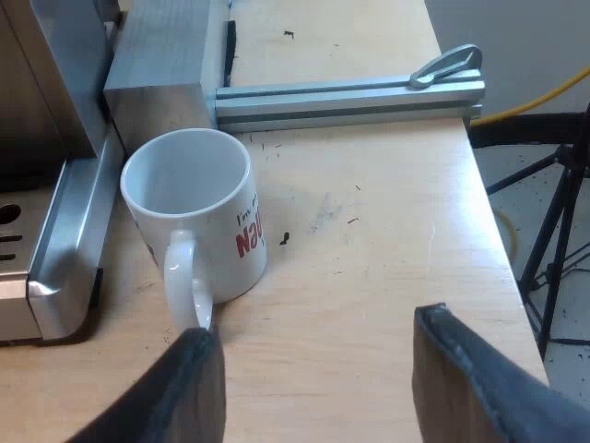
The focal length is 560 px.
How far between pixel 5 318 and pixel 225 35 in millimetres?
383

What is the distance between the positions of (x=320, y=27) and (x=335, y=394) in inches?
17.14

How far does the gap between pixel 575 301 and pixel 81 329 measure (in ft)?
3.733

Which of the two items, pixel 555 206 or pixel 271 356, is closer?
pixel 271 356

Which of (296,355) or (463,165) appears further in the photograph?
(463,165)

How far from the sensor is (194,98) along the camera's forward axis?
1.468 ft

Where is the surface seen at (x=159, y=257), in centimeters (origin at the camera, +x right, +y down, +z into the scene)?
(-9.4, 1.7, 36.6)

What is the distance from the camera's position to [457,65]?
50.6 centimetres

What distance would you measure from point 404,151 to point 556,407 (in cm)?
42.6

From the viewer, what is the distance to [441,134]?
0.502 m

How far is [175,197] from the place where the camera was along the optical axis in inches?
16.05

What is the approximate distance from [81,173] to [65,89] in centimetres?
6.1

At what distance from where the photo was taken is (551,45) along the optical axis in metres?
1.365

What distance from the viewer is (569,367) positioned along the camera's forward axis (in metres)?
1.142

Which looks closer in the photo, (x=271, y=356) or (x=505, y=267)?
(x=271, y=356)

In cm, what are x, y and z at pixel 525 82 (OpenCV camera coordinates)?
(56.5, -37.8, 144.3)

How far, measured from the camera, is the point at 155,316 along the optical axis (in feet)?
1.298

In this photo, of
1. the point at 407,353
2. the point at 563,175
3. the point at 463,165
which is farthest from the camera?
the point at 563,175

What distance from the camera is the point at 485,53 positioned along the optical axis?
137.7 cm

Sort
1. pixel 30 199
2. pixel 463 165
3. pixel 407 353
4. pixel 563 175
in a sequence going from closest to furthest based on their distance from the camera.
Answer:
1. pixel 407 353
2. pixel 30 199
3. pixel 463 165
4. pixel 563 175

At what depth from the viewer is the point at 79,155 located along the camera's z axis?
0.427 meters

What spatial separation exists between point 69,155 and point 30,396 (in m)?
0.174

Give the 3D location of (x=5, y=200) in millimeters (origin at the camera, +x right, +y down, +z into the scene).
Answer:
(-208, -22, 398)
